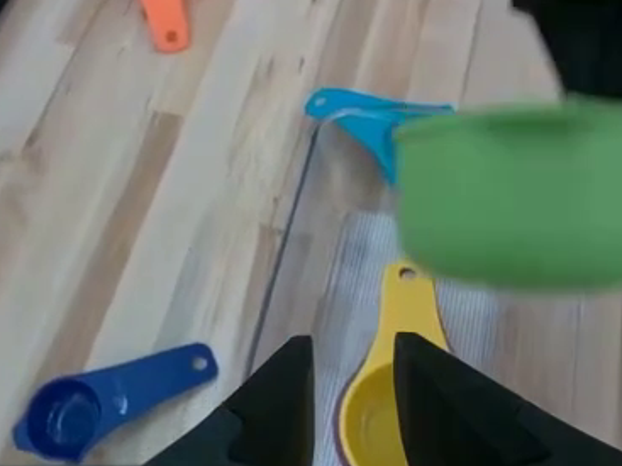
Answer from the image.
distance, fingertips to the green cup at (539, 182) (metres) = 0.057
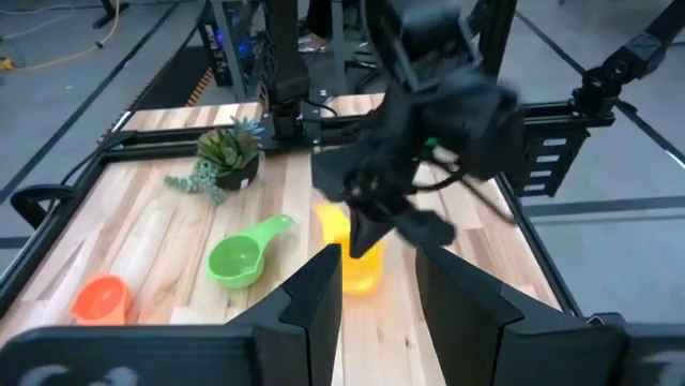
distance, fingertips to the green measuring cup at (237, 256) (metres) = 0.410
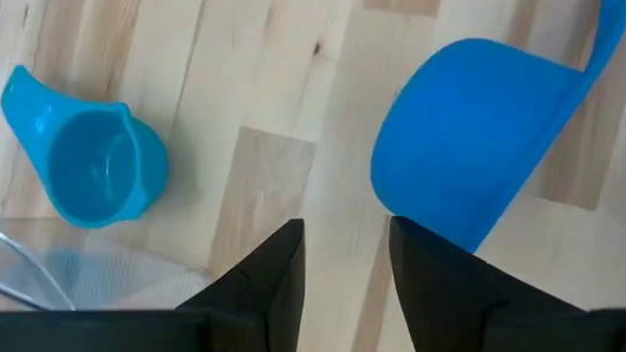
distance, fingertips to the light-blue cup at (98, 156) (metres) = 0.178
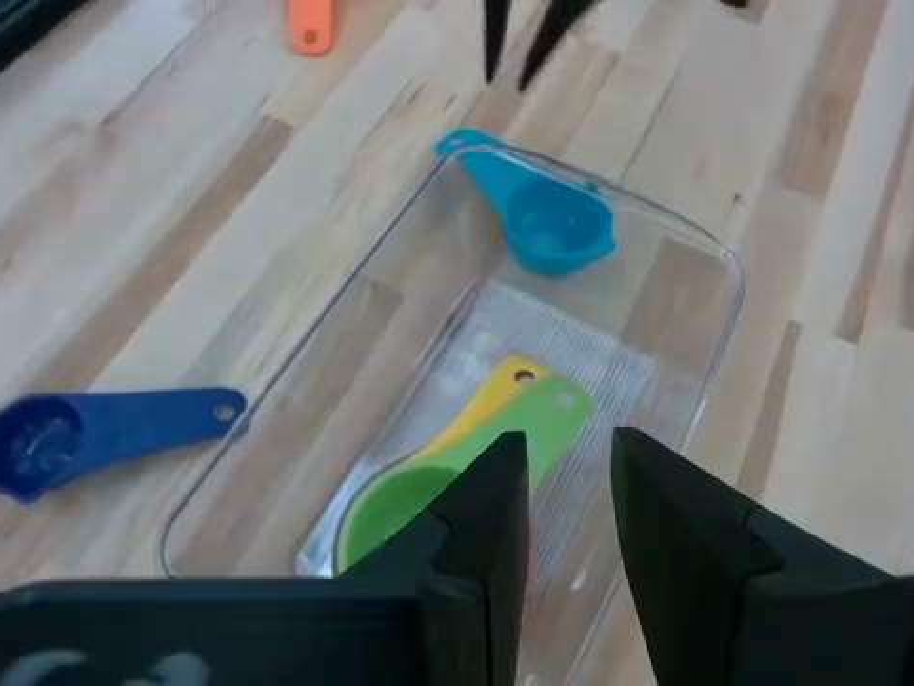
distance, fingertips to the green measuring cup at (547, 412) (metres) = 0.179
